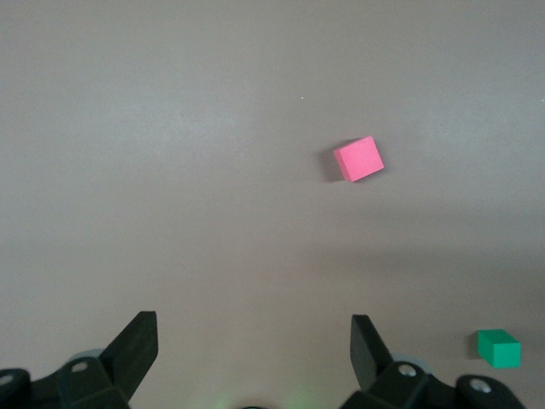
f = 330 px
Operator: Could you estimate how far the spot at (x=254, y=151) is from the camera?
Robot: 615 millimetres
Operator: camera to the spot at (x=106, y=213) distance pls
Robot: 639 millimetres
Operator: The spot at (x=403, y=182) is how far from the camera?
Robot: 618 millimetres
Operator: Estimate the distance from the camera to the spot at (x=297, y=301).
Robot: 656 millimetres
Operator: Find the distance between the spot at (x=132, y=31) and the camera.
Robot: 588 millimetres
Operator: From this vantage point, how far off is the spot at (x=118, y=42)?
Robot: 591 millimetres
